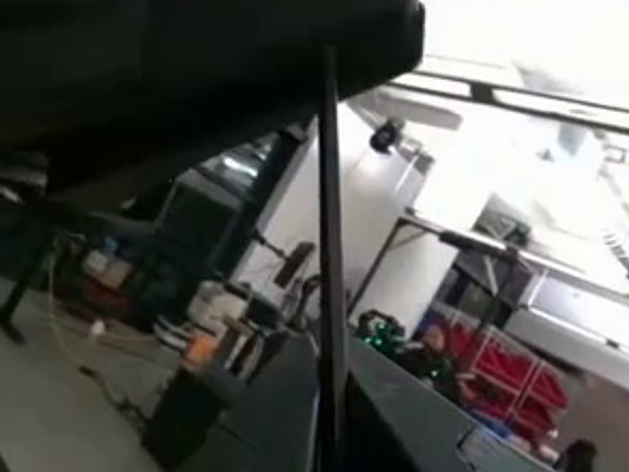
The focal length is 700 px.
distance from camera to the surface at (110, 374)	454.3 cm
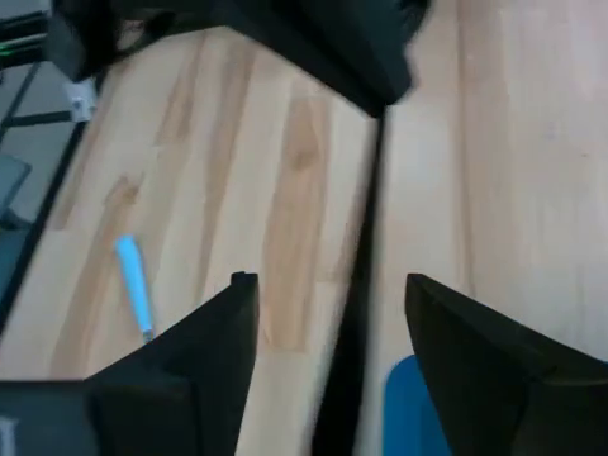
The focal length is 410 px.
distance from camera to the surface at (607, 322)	22.0 cm
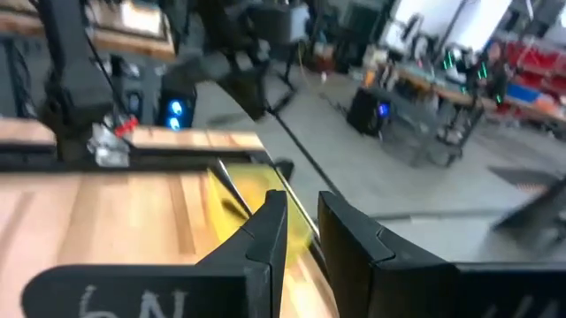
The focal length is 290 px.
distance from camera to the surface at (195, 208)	50.4 cm
